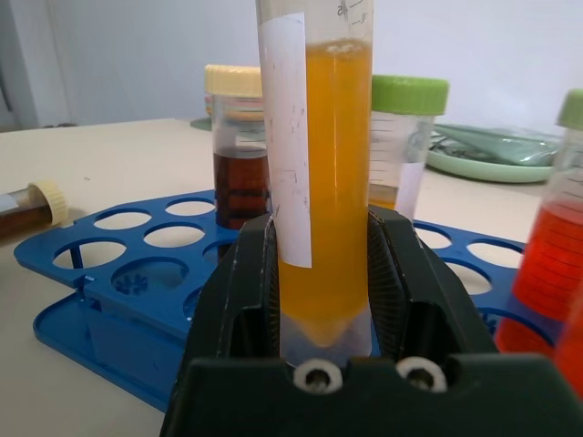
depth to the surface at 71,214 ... 29 centimeters
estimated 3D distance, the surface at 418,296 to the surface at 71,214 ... 30 centimeters
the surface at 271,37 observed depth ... 8 centimeters
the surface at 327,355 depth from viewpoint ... 10 centimeters
